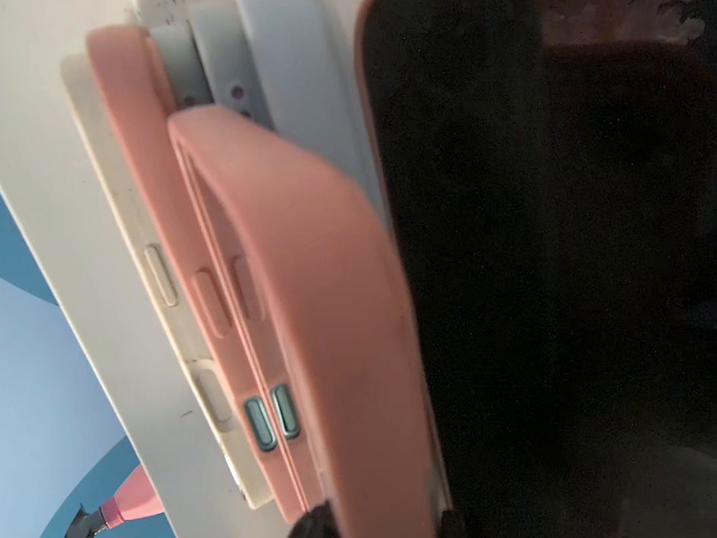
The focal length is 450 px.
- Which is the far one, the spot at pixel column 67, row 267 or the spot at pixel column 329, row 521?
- The spot at pixel column 67, row 267 sits farther back.
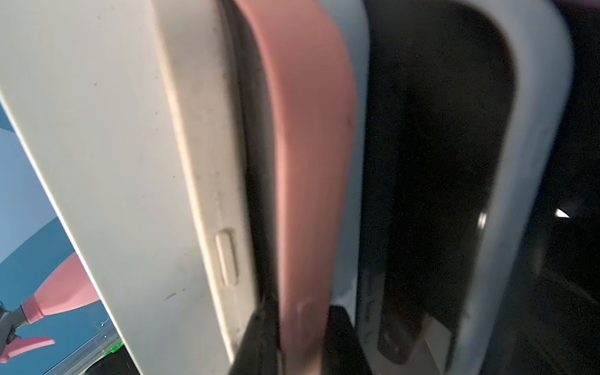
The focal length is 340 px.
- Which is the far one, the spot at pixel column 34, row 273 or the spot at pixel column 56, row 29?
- The spot at pixel column 34, row 273 sits farther back.
